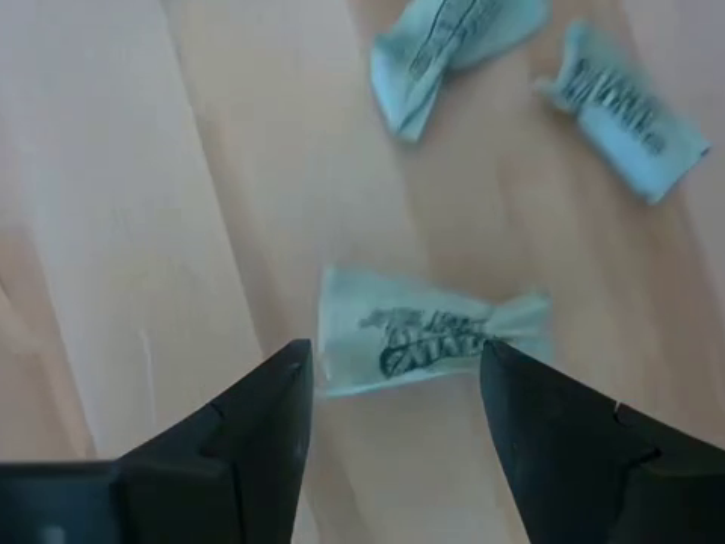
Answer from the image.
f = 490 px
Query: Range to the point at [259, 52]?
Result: I'd say 12.5 centimeters.
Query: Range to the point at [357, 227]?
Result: I'd say 12.6 centimeters.
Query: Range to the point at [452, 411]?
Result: I'd say 12.6 centimeters.
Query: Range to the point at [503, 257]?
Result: I'd say 13.2 centimeters.
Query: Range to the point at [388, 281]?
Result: I'd say 12.2 centimeters.
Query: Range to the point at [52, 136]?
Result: I'd say 11.4 centimeters.
